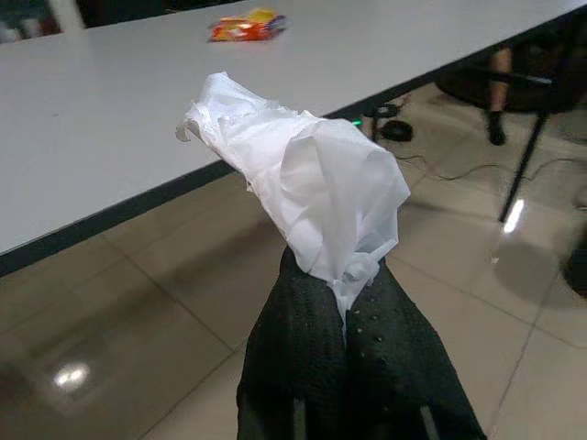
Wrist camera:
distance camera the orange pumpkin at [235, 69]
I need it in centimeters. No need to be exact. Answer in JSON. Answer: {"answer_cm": null}
